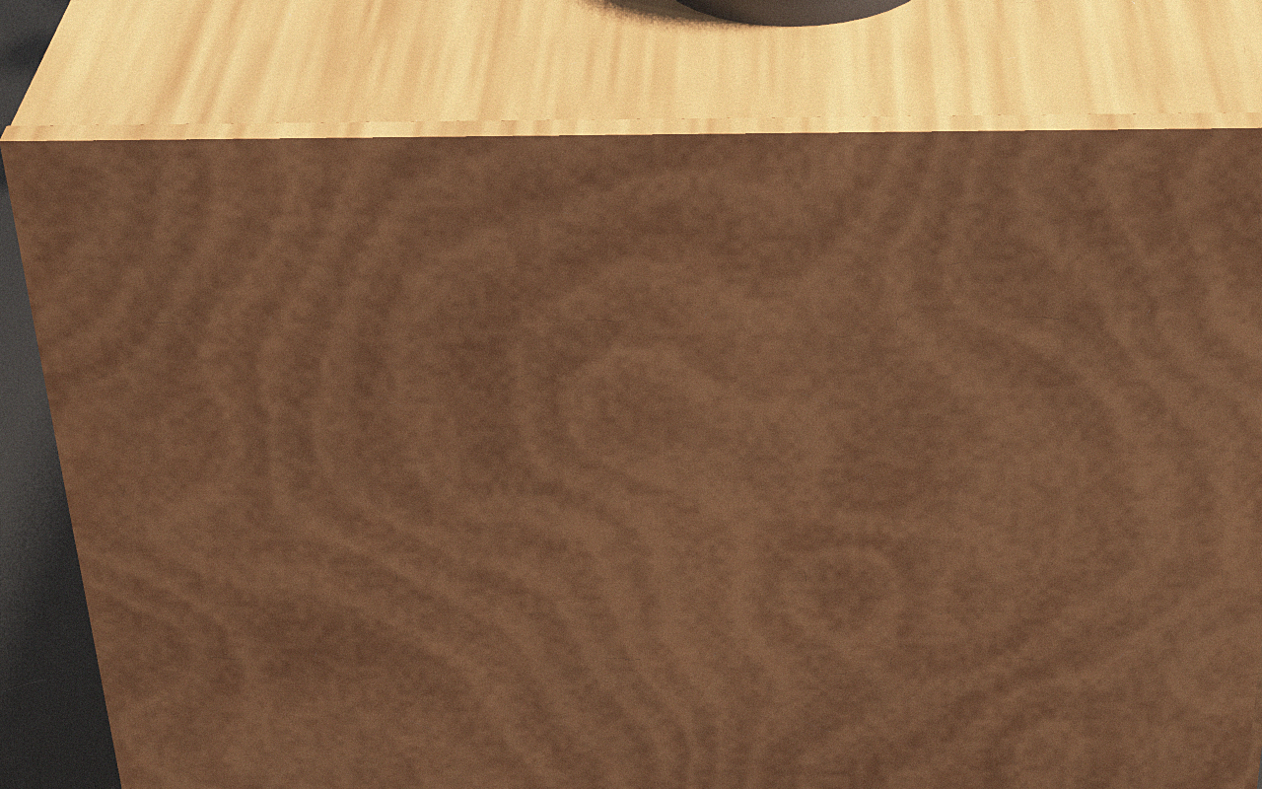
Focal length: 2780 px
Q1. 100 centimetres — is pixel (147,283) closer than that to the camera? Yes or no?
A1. yes

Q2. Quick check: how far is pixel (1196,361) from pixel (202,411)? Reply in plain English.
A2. roughly 21.7 centimetres

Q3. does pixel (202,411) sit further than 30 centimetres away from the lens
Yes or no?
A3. yes

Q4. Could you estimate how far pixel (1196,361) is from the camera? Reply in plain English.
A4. The depth is 59.5 centimetres.

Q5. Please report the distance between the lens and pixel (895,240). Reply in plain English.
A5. The depth is 58.2 centimetres.

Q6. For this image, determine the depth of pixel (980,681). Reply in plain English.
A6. 64.8 centimetres, roughly.

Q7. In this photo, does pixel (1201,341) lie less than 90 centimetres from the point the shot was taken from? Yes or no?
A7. yes

